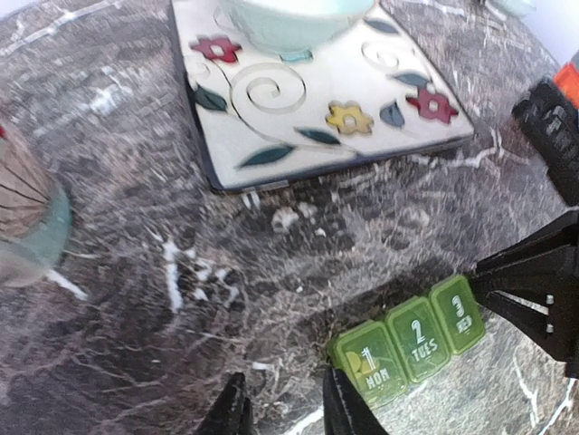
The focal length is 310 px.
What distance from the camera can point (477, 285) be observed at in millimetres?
169

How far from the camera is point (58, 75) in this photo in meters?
0.196

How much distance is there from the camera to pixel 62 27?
0.720 feet

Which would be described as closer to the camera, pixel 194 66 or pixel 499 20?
pixel 194 66

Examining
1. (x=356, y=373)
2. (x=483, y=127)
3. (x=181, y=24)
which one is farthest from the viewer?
(x=483, y=127)

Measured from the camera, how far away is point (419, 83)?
0.735ft

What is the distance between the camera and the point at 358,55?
9.00 inches

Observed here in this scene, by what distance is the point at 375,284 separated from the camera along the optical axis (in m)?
0.171

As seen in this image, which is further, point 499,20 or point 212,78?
point 499,20

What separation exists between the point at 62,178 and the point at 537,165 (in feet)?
1.337

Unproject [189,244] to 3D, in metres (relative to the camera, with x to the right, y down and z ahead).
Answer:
(-0.050, 0.014, 0.165)

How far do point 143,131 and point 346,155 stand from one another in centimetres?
13.1

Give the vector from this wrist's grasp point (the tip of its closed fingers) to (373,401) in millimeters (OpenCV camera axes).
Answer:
(40, 31, 31)

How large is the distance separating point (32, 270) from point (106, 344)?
58 mm

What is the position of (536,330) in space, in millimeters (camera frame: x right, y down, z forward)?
(149, 65, 130)

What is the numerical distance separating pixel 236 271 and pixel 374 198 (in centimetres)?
9.6

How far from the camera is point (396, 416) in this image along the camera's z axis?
0.143 metres

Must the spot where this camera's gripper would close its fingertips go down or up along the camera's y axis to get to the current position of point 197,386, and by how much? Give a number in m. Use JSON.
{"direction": "down", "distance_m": 0.031}

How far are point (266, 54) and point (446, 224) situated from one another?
0.180 metres

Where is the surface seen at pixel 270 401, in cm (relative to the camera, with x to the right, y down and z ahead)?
(-0.6, 9.3, 14.0)

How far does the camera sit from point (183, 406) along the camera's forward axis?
0.436 ft

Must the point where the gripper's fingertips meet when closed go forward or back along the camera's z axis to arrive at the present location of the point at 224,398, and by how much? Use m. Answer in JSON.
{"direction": "back", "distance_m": 0.019}

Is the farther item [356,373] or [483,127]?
[483,127]

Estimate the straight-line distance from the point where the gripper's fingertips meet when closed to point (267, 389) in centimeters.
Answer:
6.0

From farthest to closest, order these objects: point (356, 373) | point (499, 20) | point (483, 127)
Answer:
point (499, 20) → point (483, 127) → point (356, 373)

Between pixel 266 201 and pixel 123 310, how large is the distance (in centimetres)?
10.1

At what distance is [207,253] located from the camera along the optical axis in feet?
0.538
